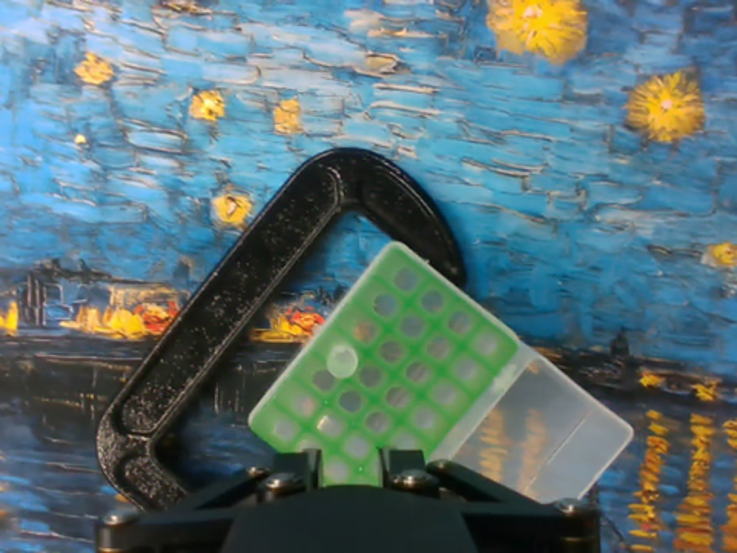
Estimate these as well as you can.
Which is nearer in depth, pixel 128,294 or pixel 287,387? Looks like pixel 287,387.
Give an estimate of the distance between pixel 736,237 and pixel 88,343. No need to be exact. Estimated: 46cm.
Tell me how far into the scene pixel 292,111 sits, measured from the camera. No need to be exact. That's 47cm.
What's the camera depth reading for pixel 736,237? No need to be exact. About 48cm from the camera.
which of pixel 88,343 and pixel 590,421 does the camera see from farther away Pixel 88,343 is further.
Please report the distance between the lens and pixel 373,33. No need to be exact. I'd say 47cm.
